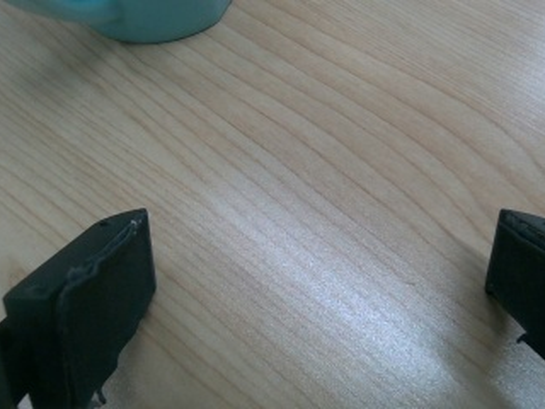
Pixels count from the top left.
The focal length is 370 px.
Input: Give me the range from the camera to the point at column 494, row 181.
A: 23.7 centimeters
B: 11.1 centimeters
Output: B: 11.1 centimeters
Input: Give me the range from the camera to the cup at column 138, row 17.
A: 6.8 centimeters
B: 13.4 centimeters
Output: B: 13.4 centimeters
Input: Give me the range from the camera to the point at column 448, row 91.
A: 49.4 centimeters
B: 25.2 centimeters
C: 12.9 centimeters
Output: C: 12.9 centimeters
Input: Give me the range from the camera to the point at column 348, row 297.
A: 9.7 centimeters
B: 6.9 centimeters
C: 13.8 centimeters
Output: A: 9.7 centimeters
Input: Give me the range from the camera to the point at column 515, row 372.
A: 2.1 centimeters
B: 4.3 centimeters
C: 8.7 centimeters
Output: C: 8.7 centimeters
